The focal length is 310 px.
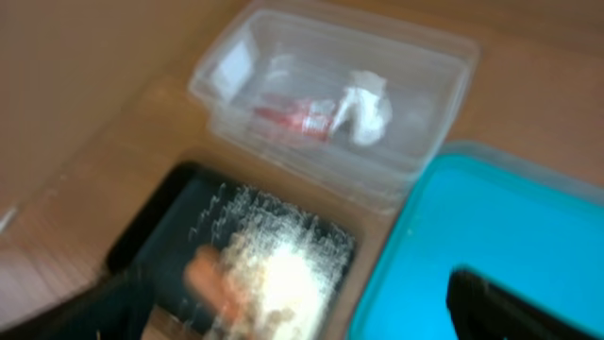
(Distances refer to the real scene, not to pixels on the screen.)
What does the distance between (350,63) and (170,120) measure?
0.305 meters

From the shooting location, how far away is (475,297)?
81 mm

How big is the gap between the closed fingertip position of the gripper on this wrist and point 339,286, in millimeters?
279

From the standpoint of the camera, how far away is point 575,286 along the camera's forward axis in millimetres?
321

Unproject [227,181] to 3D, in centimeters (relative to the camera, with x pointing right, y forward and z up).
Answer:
(-10.6, 43.4, -1.5)

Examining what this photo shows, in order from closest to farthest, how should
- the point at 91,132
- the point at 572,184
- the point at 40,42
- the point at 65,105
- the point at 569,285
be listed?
the point at 569,285, the point at 572,184, the point at 40,42, the point at 65,105, the point at 91,132

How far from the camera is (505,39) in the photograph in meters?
0.488

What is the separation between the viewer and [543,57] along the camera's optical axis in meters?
0.463

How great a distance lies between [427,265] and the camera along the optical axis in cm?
34.8

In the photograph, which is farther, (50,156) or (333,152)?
(50,156)

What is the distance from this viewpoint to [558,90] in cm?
43.4

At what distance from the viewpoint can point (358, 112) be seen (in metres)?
0.425

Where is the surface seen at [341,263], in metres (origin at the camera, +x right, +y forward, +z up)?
(0.045, 0.363, -0.110)

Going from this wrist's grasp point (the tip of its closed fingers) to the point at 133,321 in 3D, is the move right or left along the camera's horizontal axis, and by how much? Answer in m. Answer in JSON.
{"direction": "left", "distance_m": 0.046}

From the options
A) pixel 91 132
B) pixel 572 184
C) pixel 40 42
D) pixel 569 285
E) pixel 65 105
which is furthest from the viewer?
pixel 91 132

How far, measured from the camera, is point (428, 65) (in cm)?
41.1

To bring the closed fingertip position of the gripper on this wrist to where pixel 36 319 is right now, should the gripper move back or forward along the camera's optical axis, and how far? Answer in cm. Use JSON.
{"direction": "back", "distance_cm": 3.5}

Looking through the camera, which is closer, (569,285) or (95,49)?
(569,285)

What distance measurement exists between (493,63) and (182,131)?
19.52 inches

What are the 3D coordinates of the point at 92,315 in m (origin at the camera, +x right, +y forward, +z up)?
(-0.047, 0.068, -0.032)

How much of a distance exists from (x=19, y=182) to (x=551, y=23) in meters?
0.866

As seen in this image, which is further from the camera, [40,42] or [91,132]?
[91,132]

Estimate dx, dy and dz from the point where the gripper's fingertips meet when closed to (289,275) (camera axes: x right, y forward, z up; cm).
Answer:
(-1.5, 26.8, -9.0)

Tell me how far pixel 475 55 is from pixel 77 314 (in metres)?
0.568

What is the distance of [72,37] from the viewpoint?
431 millimetres

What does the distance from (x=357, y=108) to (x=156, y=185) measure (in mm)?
310

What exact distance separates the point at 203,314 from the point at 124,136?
318 millimetres
